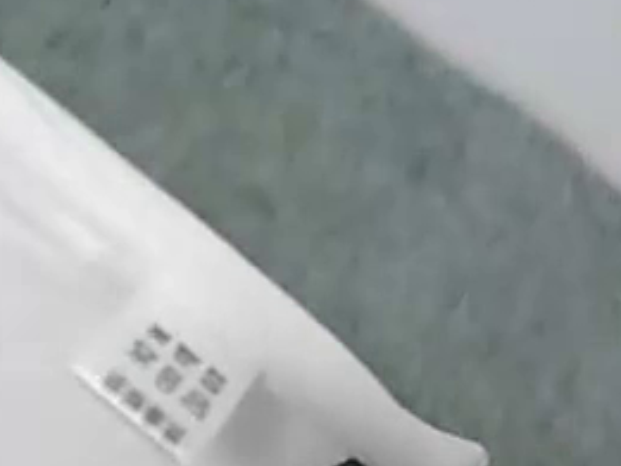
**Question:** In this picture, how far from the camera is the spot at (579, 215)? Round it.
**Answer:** 0.36 metres.

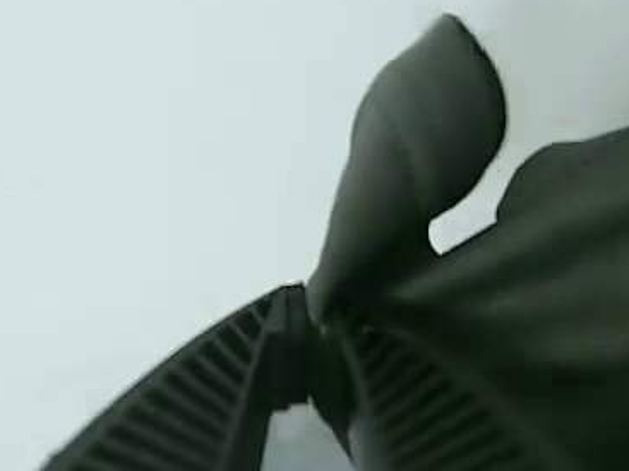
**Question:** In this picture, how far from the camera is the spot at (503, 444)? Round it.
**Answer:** 0.09 metres.

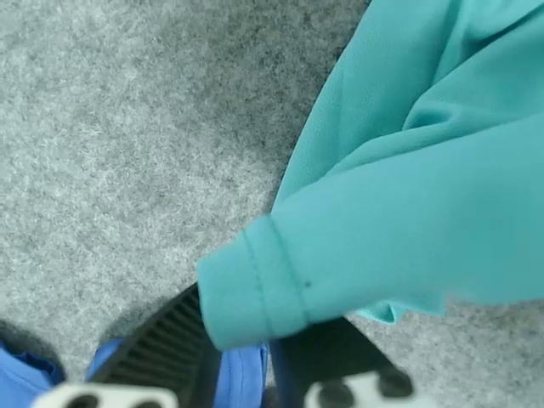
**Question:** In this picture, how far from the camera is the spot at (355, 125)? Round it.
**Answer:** 0.15 metres.

